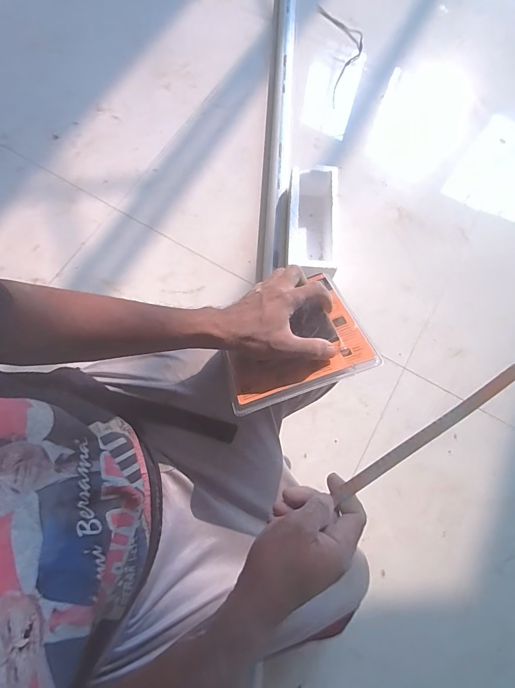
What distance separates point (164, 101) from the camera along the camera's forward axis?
1048 mm

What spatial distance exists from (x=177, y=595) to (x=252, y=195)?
0.863m

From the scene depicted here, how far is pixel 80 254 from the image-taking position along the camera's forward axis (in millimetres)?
890

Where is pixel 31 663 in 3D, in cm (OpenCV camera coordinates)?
(-13.2, 18.7, 21.7)

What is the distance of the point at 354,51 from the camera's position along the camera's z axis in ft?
3.740

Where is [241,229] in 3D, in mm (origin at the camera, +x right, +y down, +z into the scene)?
(-40, -283, 921)

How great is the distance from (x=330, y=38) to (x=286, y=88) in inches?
12.38

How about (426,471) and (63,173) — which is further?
(63,173)

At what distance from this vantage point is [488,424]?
31.28 inches

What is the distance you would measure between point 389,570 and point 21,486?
28.06 inches

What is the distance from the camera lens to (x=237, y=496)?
49.2 cm

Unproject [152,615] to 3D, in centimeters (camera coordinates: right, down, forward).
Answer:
(-11.9, 30.6, 41.8)

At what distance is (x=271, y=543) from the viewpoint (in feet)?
0.975

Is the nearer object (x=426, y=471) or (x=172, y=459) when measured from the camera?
(x=172, y=459)

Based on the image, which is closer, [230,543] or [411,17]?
[230,543]

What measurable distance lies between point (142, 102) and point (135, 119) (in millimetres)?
63

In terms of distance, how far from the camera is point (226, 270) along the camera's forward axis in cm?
89.9

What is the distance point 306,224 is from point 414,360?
41.6 centimetres

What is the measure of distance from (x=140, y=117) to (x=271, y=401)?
0.977 meters

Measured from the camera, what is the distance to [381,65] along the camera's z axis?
115.3 centimetres

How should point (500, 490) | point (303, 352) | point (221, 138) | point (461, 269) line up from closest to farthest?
1. point (303, 352)
2. point (500, 490)
3. point (461, 269)
4. point (221, 138)

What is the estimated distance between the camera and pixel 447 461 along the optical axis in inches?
30.88

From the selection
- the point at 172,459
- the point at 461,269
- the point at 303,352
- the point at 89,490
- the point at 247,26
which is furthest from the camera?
the point at 247,26
